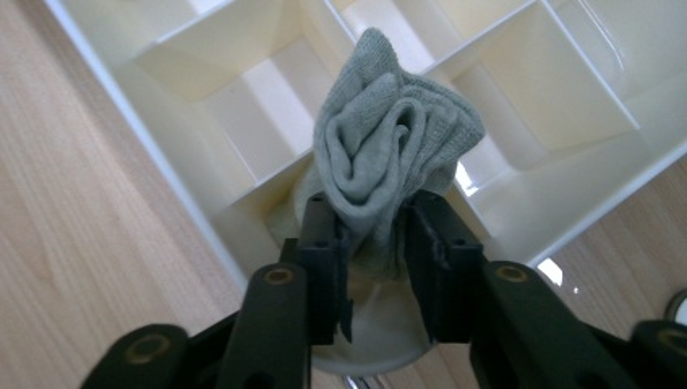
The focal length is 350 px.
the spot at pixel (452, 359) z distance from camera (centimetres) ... 15.6
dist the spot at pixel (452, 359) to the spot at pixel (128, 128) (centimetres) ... 18.0
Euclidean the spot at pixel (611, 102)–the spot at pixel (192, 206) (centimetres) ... 13.8
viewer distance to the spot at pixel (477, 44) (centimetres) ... 12.8
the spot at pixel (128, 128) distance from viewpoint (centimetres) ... 16.1
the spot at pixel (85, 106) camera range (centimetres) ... 16.1
